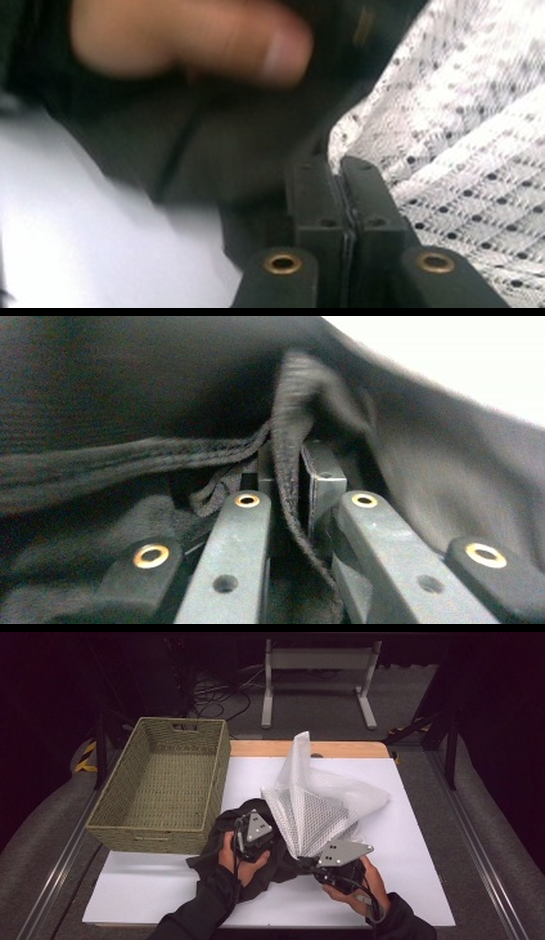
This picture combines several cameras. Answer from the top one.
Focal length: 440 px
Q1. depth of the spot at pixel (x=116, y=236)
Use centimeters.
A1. 20.9

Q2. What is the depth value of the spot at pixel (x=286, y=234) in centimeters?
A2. 8.7

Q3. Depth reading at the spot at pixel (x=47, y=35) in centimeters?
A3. 19.0

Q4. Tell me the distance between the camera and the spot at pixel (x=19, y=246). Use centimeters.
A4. 20.3

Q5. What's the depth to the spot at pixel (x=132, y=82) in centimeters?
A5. 19.0

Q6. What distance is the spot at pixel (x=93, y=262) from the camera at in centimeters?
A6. 20.1

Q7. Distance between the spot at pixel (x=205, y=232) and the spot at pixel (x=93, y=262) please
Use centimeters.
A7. 5.1

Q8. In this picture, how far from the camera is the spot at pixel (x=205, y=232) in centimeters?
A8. 21.3

